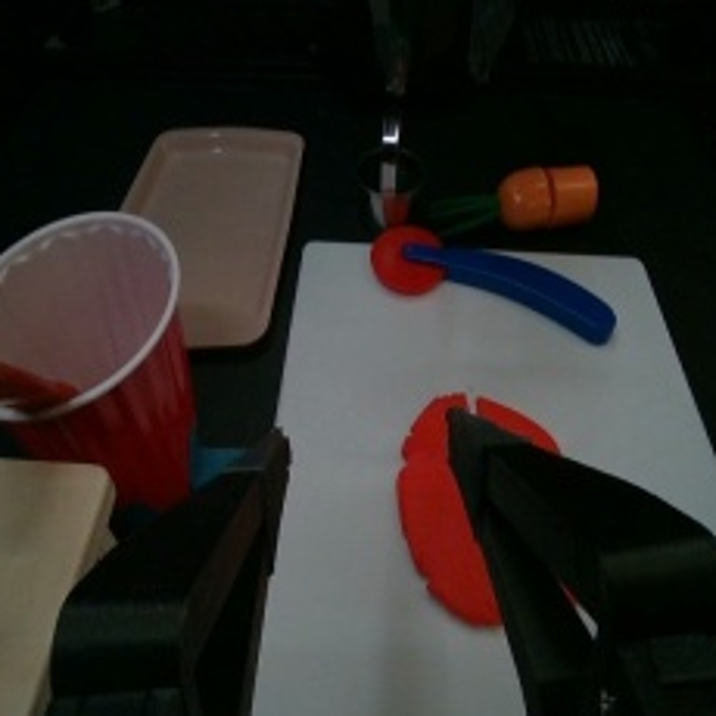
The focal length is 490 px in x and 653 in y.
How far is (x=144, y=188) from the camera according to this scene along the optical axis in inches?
19.06

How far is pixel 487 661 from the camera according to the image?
267 mm

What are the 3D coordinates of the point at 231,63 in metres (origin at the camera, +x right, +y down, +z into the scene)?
(-0.162, -0.283, 0.625)

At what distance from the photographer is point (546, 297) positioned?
38.6 centimetres

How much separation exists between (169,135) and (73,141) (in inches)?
4.67

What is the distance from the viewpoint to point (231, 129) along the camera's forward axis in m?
0.54

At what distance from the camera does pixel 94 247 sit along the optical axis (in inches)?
10.76

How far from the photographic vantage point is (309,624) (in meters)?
0.28

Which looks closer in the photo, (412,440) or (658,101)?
(412,440)

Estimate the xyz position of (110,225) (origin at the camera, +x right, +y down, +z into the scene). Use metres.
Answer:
(-0.136, -0.055, 0.268)

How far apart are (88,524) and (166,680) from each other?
0.417ft

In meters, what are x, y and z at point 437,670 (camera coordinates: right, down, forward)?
(0.044, 0.129, 0.265)

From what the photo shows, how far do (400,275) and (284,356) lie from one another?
0.11 meters

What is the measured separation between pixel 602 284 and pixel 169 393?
1.160ft

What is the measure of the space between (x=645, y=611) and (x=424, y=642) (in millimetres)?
223

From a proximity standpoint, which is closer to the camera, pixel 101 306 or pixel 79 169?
pixel 101 306

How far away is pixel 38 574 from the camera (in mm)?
167

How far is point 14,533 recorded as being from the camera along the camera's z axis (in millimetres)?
175

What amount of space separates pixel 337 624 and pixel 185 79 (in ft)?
1.82

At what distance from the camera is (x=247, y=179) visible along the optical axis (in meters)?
0.50

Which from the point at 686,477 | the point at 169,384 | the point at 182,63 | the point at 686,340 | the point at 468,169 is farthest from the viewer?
the point at 182,63

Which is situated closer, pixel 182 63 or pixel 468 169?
pixel 468 169

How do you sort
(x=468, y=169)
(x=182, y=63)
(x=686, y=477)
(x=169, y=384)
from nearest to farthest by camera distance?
(x=169, y=384)
(x=686, y=477)
(x=468, y=169)
(x=182, y=63)
